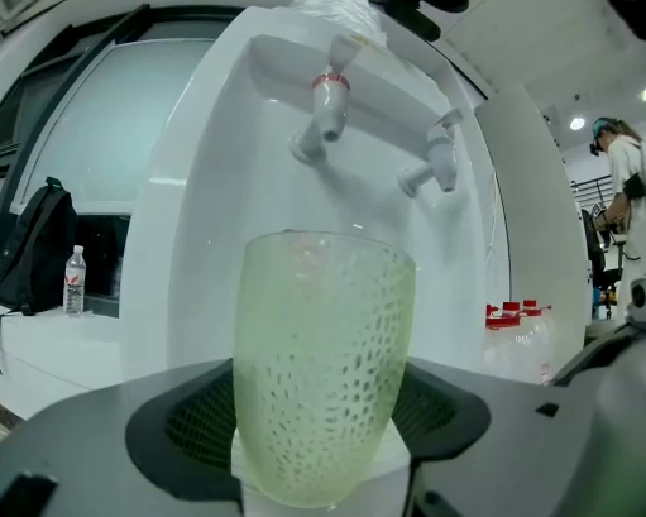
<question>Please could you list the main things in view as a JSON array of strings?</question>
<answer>["translucent pale green cup", "white water dispenser", "tap with a red ring", "white tap", "black backpack", "clear plastic bottle", "containers with red caps", "person", "gripper jaws"]</answer>
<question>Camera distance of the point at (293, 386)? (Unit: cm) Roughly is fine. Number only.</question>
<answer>7</answer>
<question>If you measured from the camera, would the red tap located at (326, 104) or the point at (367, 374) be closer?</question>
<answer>point at (367, 374)</answer>
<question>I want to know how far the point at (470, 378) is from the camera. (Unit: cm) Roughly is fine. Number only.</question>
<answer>7</answer>
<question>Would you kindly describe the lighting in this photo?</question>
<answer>Bright indoor lighting.</answer>
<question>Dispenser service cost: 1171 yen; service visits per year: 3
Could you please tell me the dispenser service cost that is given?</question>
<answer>The dispenser service cost is 1171 yen.</answer>
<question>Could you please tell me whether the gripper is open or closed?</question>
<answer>The gripper is partly open, with its jaws apart around a translucent cup.</answer>
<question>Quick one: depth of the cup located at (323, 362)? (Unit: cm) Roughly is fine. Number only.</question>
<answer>7</answer>
